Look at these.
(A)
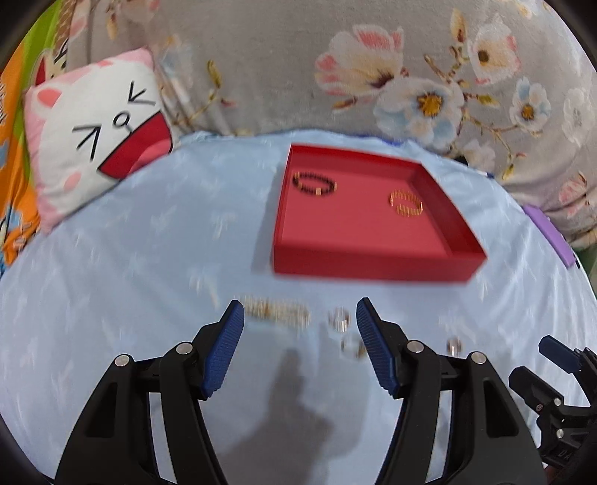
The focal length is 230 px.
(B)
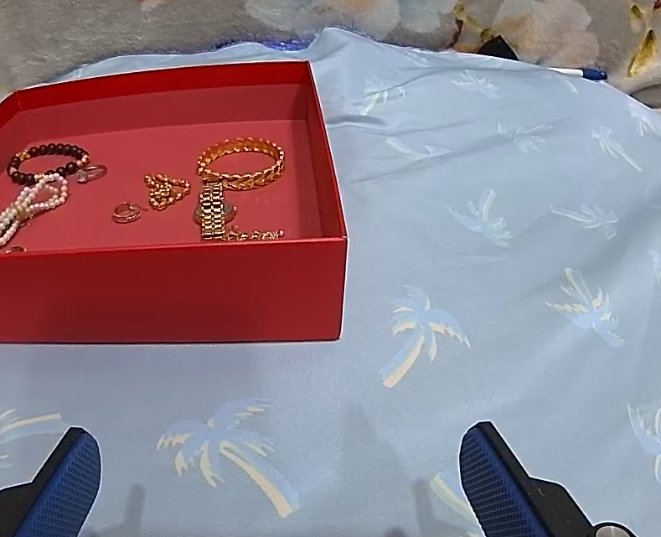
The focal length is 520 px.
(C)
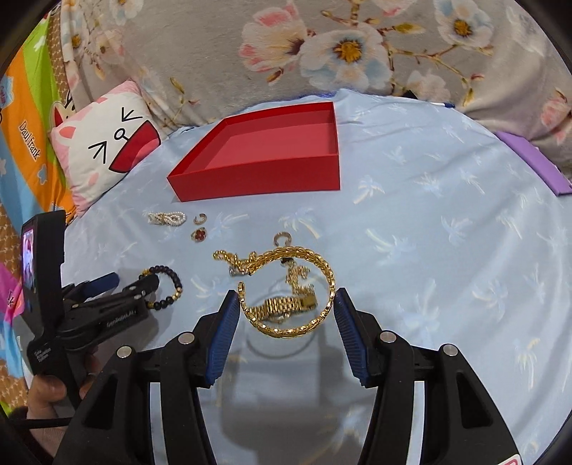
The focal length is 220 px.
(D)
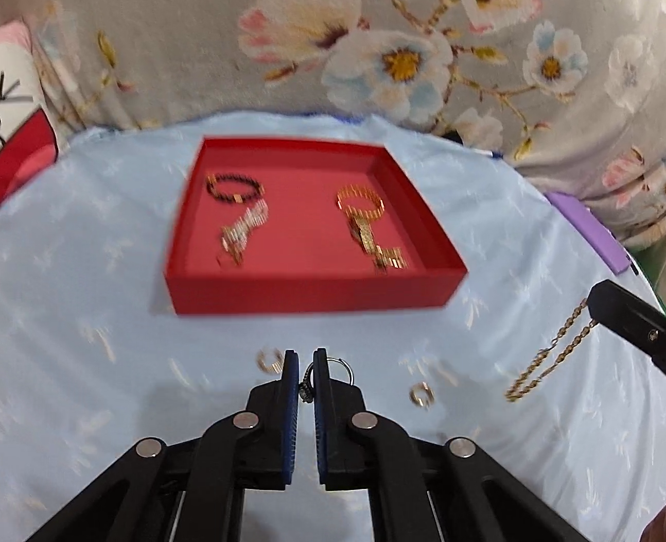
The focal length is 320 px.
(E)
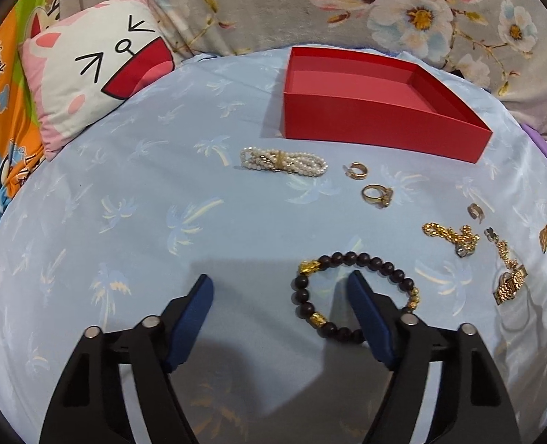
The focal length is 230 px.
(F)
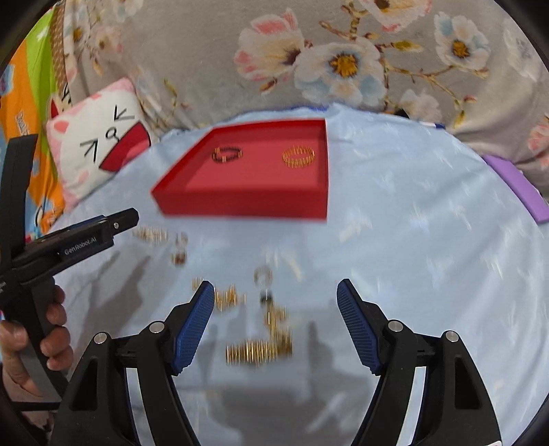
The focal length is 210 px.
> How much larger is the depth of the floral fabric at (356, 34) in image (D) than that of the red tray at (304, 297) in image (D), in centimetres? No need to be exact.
15
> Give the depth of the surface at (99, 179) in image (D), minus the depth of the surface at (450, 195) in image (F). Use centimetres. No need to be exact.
7
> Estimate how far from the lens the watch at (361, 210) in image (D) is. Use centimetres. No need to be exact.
37
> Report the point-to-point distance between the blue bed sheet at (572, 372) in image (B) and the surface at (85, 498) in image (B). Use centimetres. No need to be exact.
18
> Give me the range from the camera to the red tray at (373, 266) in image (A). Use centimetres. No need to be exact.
21
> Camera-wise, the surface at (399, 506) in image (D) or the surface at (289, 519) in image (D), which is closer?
surface at (399, 506) in image (D)
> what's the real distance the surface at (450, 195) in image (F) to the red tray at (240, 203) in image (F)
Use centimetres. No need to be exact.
31
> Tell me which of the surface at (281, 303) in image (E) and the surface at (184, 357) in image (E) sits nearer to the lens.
surface at (184, 357) in image (E)
